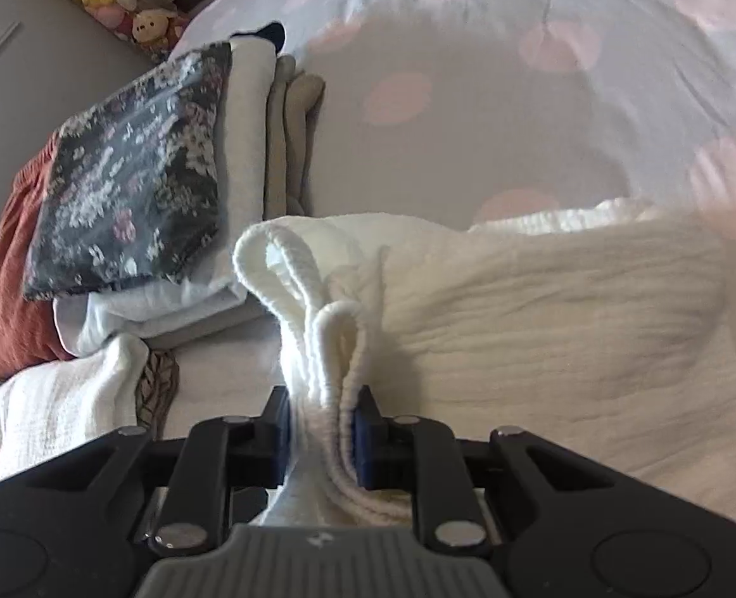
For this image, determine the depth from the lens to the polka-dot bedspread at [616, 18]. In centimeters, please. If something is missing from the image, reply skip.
29.5 cm.

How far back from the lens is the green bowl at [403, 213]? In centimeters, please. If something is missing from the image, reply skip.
skip

